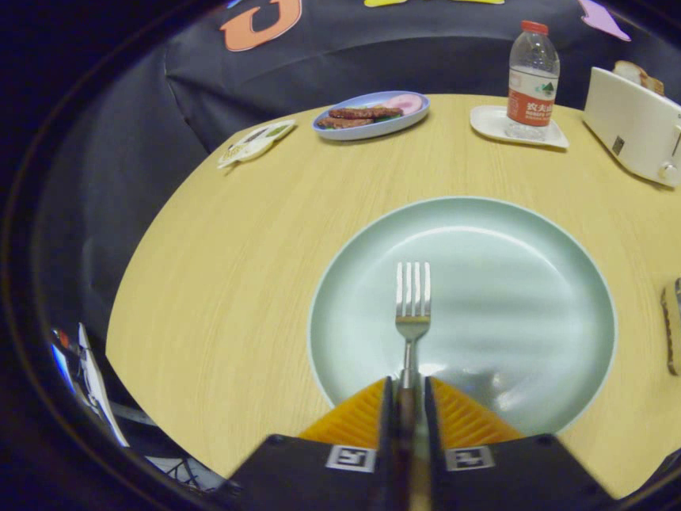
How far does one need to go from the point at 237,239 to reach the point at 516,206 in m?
0.287

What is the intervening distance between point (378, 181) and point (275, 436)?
27.2 cm

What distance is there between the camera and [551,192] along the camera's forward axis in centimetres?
18.7

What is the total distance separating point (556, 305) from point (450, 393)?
0.100 m

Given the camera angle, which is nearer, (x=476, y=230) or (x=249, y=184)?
(x=476, y=230)

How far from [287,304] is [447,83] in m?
0.681

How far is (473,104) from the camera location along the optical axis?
0.359 m

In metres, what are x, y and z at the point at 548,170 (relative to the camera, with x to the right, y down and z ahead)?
(0.231, -0.124, 0.209)

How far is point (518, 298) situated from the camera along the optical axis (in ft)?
0.447

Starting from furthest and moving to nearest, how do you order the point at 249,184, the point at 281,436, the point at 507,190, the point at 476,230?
the point at 249,184 > the point at 507,190 > the point at 476,230 > the point at 281,436

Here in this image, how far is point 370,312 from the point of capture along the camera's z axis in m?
0.167

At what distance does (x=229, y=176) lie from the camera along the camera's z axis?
44.4 cm

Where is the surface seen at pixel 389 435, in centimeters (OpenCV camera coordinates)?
(1.3, 8.2, 7.7)

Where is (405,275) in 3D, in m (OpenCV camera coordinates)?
(0.046, 0.016, 0.175)

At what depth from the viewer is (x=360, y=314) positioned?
168 millimetres

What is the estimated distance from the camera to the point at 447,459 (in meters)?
0.050

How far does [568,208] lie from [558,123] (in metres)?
0.288

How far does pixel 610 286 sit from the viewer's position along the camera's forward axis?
0.360ft

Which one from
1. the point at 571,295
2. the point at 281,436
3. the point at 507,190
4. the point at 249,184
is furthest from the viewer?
the point at 249,184

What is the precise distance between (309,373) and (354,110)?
1.403ft

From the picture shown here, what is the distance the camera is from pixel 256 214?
0.307m

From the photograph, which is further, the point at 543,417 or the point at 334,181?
the point at 334,181

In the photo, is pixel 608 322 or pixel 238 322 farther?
pixel 238 322
